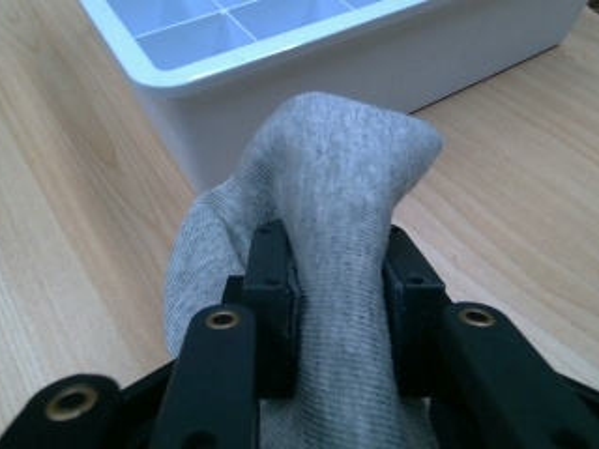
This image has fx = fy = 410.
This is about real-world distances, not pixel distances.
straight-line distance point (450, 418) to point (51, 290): 7.1 inches
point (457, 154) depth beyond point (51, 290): 2.1 inches
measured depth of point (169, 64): 8.4 inches
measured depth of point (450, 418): 2.7 inches
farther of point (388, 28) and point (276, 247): point (388, 28)
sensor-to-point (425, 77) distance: 8.9 inches
